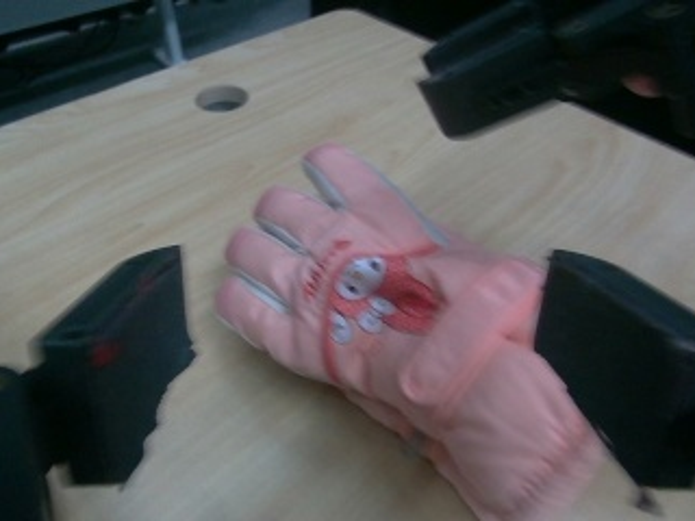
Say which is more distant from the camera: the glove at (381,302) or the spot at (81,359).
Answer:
glove at (381,302)
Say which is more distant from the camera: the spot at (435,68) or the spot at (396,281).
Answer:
spot at (396,281)
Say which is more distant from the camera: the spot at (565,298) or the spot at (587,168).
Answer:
spot at (587,168)
